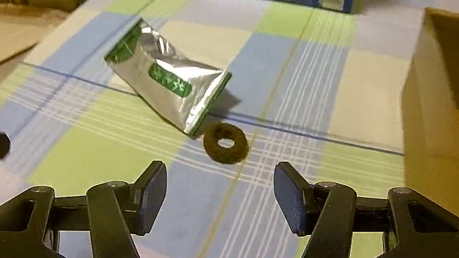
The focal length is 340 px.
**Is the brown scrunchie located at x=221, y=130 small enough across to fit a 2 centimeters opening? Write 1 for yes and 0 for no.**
0

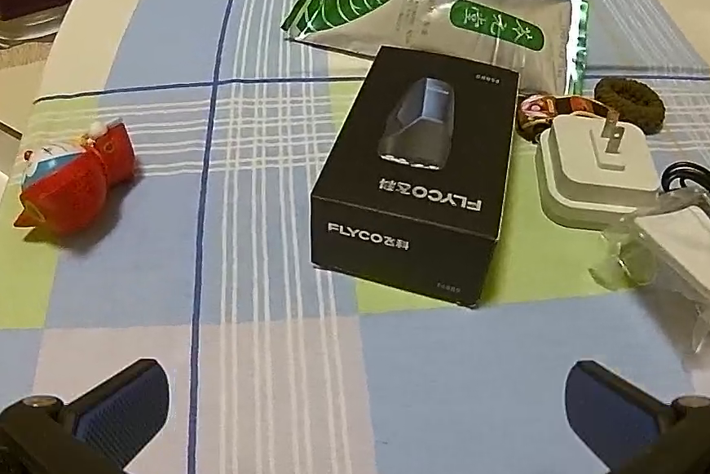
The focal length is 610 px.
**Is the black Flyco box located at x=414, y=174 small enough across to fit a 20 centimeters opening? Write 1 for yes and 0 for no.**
1

